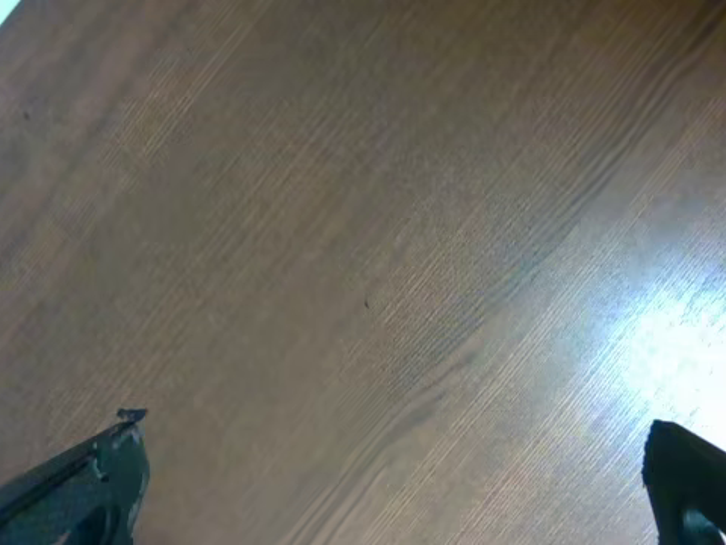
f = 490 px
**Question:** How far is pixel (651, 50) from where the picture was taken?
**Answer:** Approx. 34.8 centimeters.

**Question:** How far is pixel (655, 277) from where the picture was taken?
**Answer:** Approx. 34.5 centimeters.

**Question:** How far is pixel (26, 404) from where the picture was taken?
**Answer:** Approx. 36.2 centimeters.

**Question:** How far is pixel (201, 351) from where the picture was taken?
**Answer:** Approx. 35.7 centimeters.

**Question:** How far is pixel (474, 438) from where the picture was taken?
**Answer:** Approx. 34.8 centimeters.

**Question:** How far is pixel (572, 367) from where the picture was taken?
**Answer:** Approx. 34.6 centimeters.

